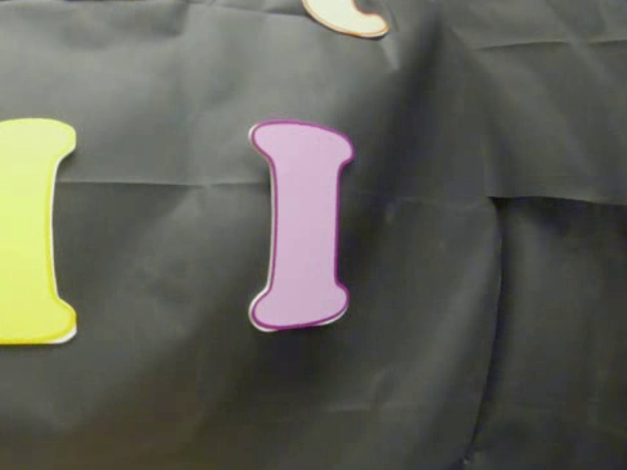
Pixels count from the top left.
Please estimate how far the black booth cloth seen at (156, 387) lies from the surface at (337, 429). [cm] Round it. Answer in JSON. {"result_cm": 32}
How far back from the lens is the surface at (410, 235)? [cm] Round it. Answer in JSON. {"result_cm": 69}
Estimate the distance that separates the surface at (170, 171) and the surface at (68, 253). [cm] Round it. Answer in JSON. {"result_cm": 17}
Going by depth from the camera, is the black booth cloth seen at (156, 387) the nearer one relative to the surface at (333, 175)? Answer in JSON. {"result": true}
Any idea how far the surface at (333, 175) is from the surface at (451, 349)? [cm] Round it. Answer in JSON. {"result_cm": 41}
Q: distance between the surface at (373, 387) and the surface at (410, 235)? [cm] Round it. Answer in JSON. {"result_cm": 28}
